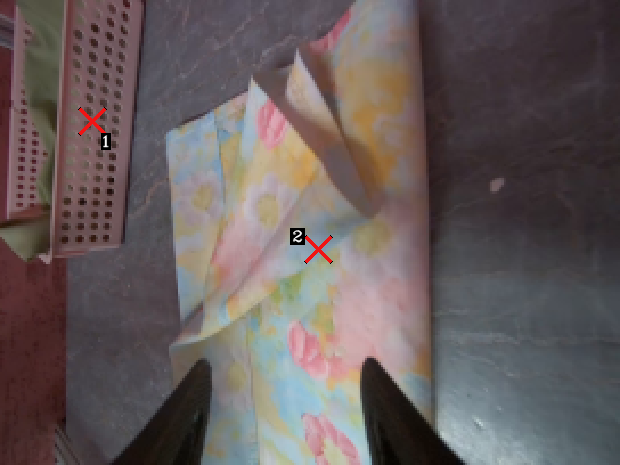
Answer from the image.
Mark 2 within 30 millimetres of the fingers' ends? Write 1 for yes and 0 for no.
0

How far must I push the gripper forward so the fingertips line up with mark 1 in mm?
About 278 millimetres.

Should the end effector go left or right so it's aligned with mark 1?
Hmm, left.

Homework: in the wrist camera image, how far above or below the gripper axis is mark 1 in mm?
Should be 52 millimetres up.

